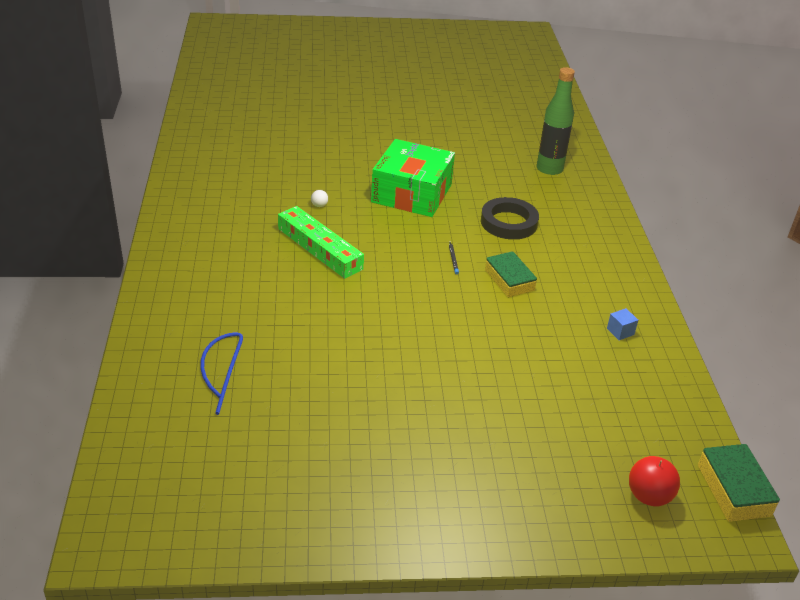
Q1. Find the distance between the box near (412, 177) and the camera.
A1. 1.89m

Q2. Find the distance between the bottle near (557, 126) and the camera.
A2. 2.01m

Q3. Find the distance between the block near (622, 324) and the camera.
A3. 1.65m

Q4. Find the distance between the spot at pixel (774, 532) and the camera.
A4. 1.36m

